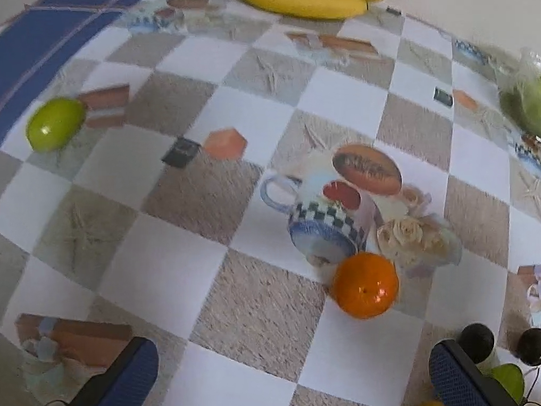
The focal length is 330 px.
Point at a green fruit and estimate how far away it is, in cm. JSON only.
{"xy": [59, 119], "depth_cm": 19.1}
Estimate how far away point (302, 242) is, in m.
0.205
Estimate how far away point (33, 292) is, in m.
0.169
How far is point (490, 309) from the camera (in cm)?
20.4
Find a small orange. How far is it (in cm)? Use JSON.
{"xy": [366, 283], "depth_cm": 17.1}
